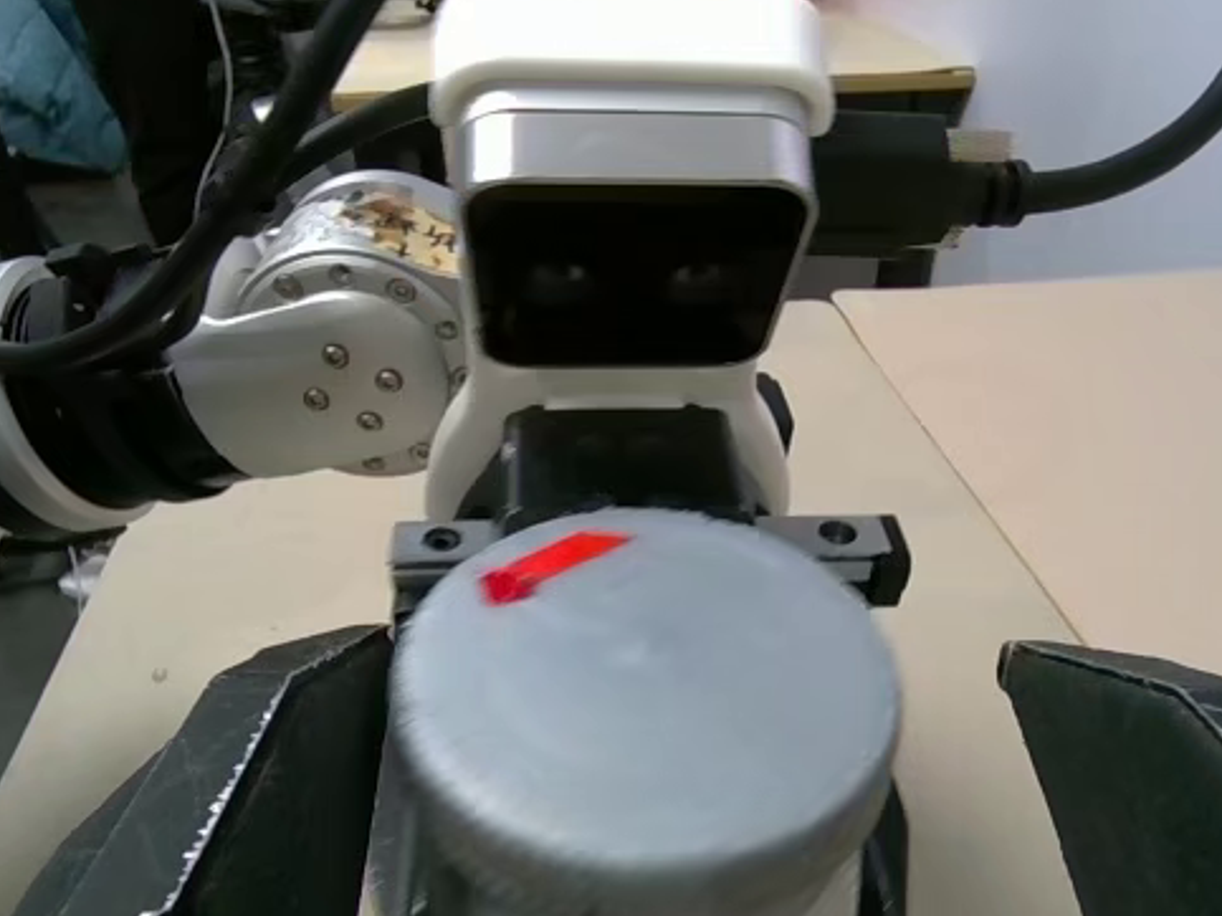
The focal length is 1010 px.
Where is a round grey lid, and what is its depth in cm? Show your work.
Pixel: (651, 742)
Opposite edges: (395, 721), (899, 721)
Size in pixels = 899 - 395 = 504 px
Actual size ≈ 4.2 cm
Distance = focal length * actual size / size in pixels = 1010 * 4.2 / 504 = 8.4 cm
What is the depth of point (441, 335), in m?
0.21
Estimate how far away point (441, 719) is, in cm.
8.2
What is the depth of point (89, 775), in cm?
33.9
